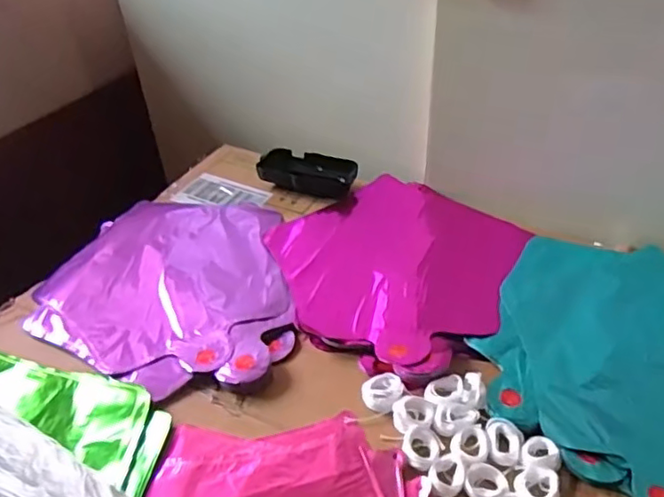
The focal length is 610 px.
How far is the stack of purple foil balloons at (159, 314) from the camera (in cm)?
57.1
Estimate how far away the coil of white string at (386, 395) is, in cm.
45.8
